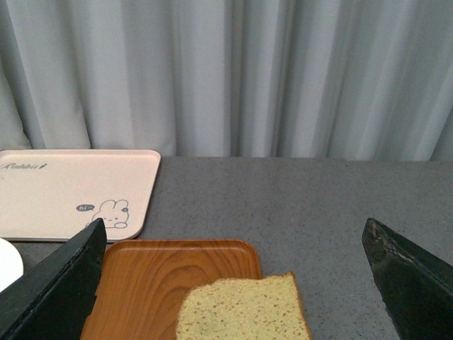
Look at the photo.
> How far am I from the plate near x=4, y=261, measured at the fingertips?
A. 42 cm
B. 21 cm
A
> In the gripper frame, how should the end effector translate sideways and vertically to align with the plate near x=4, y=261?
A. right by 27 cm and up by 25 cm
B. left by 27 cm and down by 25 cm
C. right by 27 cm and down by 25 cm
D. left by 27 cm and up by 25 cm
B
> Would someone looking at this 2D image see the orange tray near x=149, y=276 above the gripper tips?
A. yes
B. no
B
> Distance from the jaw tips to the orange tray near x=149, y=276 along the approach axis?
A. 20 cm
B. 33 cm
A
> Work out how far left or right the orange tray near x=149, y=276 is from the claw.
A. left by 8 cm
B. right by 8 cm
A
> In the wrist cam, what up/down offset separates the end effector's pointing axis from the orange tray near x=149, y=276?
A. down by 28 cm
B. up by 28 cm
A
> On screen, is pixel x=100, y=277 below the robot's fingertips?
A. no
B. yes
B
